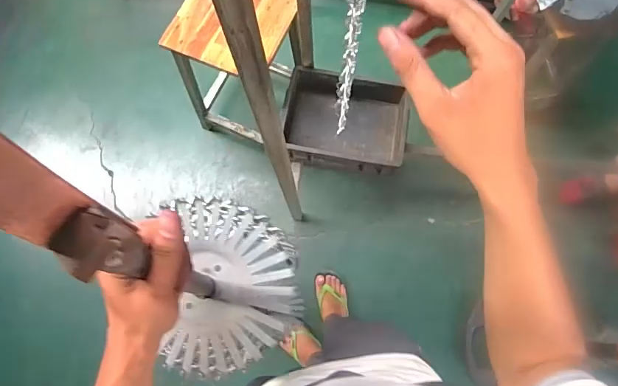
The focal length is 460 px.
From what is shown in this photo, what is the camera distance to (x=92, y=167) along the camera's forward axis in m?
1.66

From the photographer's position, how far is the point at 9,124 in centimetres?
170.5

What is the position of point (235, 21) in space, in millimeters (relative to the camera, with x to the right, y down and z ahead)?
(-70, -161, 404)

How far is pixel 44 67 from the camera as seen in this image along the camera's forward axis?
1.76 meters

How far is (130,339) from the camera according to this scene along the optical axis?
323mm

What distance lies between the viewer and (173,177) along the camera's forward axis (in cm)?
167.1

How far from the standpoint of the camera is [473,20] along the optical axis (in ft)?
0.86

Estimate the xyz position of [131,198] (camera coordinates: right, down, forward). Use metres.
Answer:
(-0.666, 0.039, 1.635)

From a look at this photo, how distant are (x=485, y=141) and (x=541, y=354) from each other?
0.22 m

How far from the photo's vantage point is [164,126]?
5.619 ft

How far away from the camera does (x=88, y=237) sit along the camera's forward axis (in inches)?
8.13

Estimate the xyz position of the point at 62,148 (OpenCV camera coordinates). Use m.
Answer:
(-1.019, -0.147, 1.682)

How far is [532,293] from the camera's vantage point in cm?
34.6
